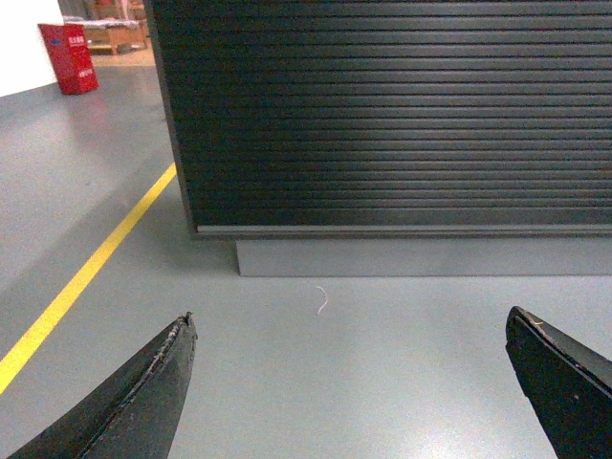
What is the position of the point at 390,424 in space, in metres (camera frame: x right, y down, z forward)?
(0.135, 0.336, 0.680)

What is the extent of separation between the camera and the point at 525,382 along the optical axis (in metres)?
0.093

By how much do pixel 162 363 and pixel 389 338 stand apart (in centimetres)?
81.8

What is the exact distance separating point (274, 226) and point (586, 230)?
0.734 metres

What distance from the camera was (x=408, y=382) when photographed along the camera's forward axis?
753 mm

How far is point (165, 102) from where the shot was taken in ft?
2.521

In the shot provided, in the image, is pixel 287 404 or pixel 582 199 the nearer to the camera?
pixel 287 404

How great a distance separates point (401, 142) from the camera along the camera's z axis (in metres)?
0.801

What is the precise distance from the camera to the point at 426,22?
0.689 metres

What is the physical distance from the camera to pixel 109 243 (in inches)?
46.56

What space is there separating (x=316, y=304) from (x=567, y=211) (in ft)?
2.033

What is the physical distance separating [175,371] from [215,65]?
0.755 m

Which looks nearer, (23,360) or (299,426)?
(299,426)

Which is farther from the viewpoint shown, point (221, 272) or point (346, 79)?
point (221, 272)

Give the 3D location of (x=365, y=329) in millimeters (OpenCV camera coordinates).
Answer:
(116, 212, 873)

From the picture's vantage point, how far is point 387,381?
2.478ft

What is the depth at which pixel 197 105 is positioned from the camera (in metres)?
0.772
